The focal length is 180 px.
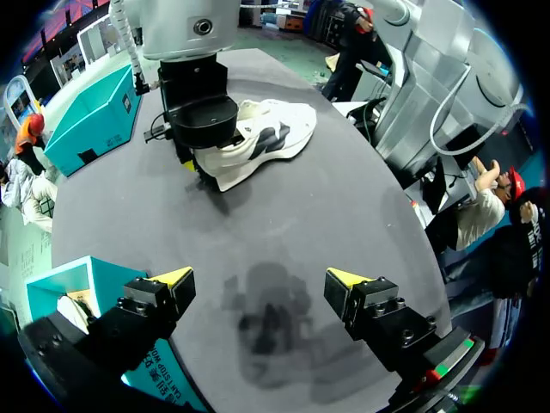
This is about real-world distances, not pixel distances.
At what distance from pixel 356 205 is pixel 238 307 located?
0.30 metres

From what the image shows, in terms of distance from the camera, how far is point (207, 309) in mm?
242

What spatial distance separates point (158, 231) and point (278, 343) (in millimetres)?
281

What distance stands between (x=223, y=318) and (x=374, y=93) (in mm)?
1389

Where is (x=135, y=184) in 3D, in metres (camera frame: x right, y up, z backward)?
(-0.295, 0.048, -0.320)

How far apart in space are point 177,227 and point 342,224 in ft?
1.00

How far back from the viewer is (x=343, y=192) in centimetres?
35.8

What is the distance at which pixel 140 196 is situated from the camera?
0.31 metres

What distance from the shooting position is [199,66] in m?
0.13

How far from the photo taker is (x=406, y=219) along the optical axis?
34.8 centimetres

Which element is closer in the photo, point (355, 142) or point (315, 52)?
point (355, 142)

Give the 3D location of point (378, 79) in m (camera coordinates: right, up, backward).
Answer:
(0.718, 0.829, -0.812)

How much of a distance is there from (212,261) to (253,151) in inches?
7.67

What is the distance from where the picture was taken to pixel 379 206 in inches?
13.92

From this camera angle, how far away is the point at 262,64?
614 millimetres

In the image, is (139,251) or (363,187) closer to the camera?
(139,251)

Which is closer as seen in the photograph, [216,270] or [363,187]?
[216,270]

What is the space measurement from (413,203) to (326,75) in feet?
8.45

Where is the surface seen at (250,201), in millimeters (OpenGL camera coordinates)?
(-34, 8, -329)

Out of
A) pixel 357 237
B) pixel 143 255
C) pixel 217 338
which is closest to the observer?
pixel 217 338

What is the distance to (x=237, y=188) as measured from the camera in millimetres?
339

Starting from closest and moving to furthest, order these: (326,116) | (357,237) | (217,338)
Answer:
(217,338), (357,237), (326,116)

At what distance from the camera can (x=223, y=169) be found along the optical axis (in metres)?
0.30
